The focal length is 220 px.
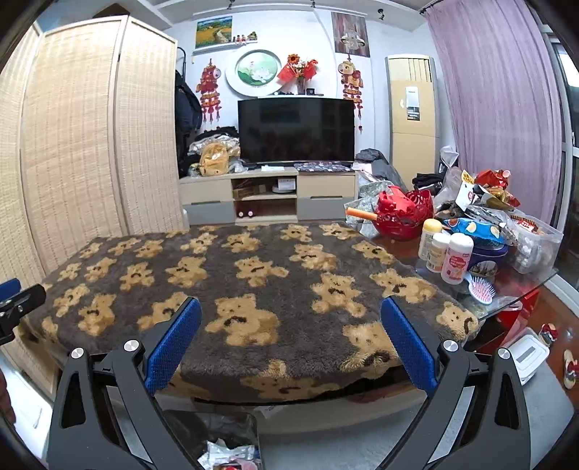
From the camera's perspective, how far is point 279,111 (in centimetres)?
180.2

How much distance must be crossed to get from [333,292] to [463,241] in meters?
0.30

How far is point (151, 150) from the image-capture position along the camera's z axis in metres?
0.94

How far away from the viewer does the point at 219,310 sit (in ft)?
1.17

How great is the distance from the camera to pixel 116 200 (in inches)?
29.75

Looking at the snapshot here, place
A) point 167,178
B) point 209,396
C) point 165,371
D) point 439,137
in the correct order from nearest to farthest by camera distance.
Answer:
point 165,371, point 209,396, point 167,178, point 439,137

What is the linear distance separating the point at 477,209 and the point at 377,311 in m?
0.45

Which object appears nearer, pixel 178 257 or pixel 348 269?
pixel 348 269

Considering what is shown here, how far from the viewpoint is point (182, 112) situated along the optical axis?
164.2cm

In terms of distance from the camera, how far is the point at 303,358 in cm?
26.5

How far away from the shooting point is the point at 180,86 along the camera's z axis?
157.6 cm

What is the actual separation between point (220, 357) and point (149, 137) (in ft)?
3.69

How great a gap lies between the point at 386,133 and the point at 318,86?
0.83 meters

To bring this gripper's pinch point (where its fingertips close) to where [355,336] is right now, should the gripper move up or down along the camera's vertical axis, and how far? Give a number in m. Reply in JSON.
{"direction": "down", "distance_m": 0.108}

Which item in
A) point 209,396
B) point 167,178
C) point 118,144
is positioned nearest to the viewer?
point 209,396

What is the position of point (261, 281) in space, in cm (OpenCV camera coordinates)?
(-5.5, 8.6, 43.5)

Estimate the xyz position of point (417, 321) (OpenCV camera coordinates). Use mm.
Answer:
(56, 37, 81)

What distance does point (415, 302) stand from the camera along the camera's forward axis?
1.122 ft

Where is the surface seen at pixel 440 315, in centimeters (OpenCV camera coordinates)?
(26.1, 13.3, 30.2)

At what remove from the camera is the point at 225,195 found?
5.561 ft

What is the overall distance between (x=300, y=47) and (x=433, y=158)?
5.592 feet

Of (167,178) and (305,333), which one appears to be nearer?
(305,333)

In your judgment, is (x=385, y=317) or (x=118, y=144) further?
(x=118, y=144)

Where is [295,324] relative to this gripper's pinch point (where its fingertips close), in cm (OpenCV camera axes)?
(0.9, 9.6, 19.6)

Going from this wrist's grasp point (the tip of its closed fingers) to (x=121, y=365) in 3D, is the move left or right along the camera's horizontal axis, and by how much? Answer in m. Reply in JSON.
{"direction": "left", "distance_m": 0.060}

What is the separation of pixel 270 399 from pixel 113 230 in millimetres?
946

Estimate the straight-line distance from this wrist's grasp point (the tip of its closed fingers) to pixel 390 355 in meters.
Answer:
0.23
